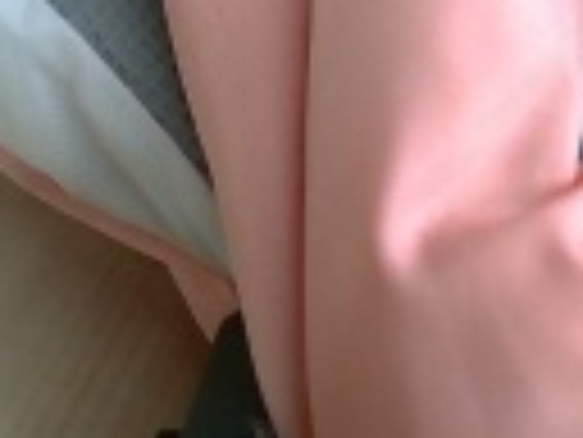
From the camera's viewpoint, is the spot at pixel (15, 143) closer in than the spot at pixel (15, 212)? Return JSON. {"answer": true}
From the camera's viewpoint, is the spot at pixel (498, 344) closer in than the spot at pixel (138, 2)? Return JSON. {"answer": true}
From the camera's viewpoint, is the spot at pixel (380, 244) closer in than the spot at pixel (225, 271)? Return JSON. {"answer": true}
At what distance from the camera does the glove seen at (457, 225) appear in centimeters? Return JSON. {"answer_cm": 7.0}
How much distance separates the camera from the spot at pixel (66, 180) in centimeters? Return JSON. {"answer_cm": 8.9}
If I drew a straight line from the glove seen at (457, 225) to the spot at pixel (380, 244), how long would it be in centimeters? Return JSON. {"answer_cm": 0.6}
